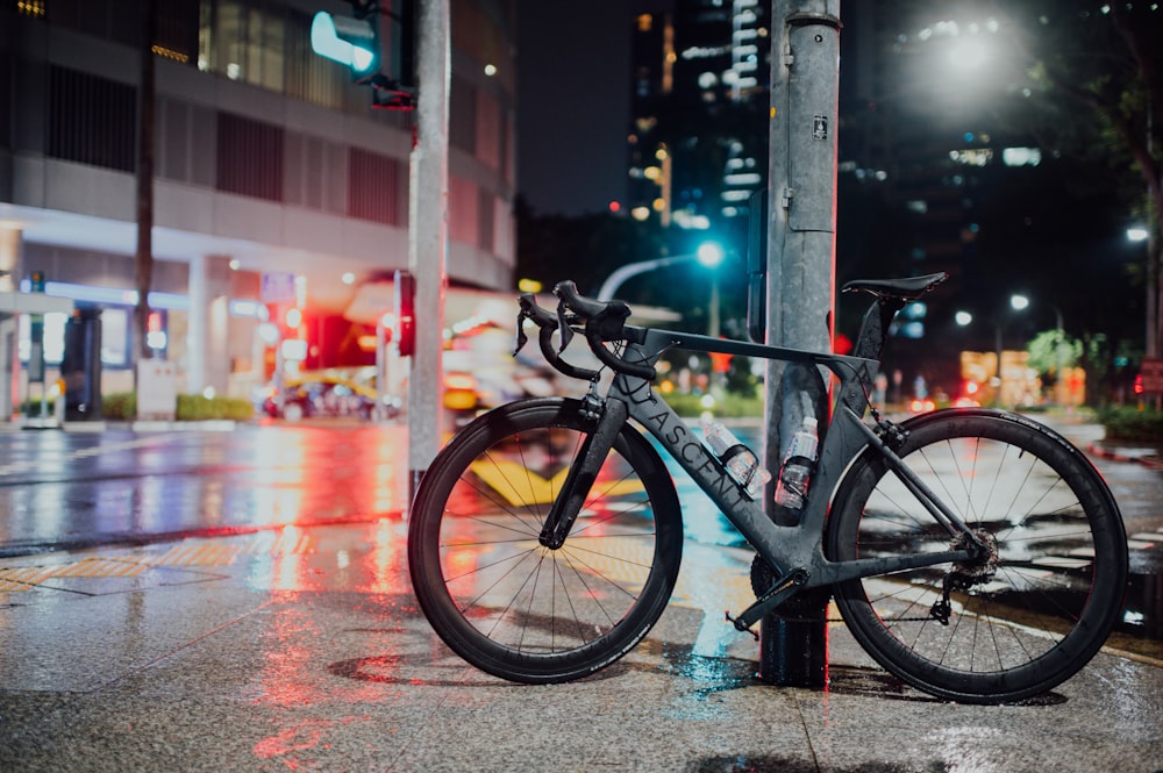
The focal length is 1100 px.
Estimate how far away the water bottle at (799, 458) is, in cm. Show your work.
Endpoints: (812, 417), (786, 508)
Real size ≈ 35.2 cm
Apparent size = sqrt((812 - 786)^2 + (508 - 417)^2) = 95 px
Distance from the camera = focal length * real size / apparent size = 1100 * 35.2 / 95 = 407.6 cm
